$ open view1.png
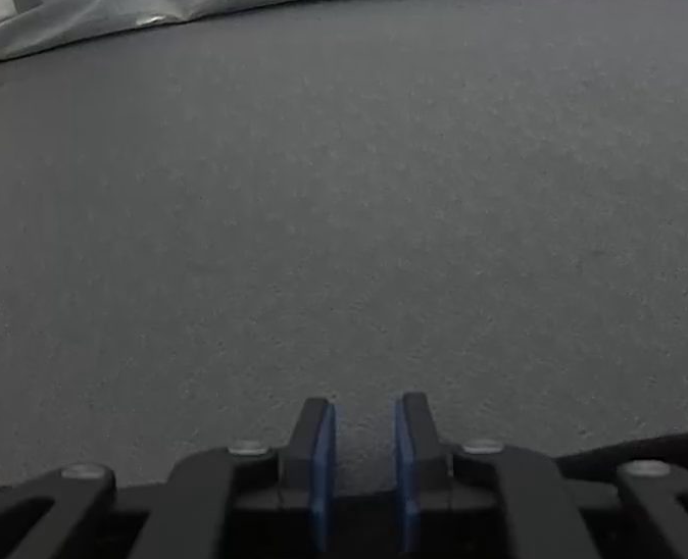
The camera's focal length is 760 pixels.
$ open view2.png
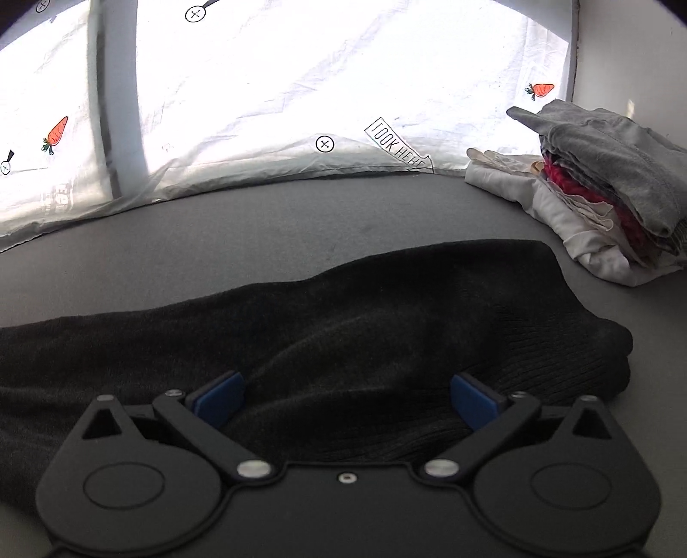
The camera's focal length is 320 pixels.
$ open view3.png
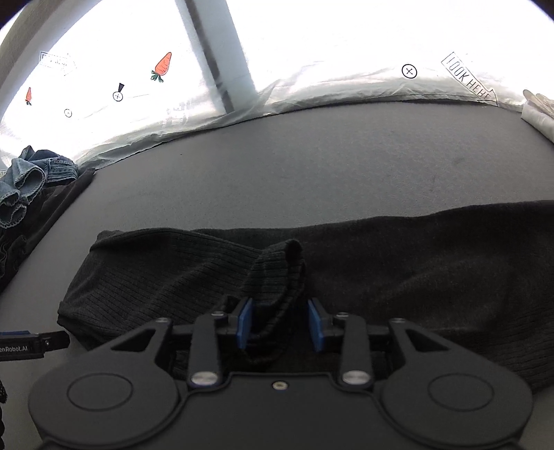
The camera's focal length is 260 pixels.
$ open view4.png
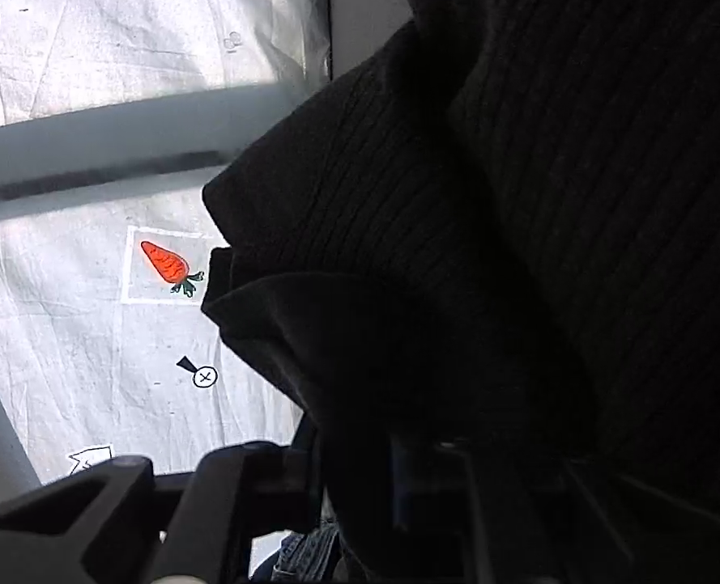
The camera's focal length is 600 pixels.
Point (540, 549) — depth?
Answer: About 6.4 cm.
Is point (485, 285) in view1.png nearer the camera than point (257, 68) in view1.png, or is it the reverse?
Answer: Point (485, 285) in view1.png.
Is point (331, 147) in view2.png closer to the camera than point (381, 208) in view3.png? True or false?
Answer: False.
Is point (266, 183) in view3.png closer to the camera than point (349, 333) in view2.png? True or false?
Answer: False.
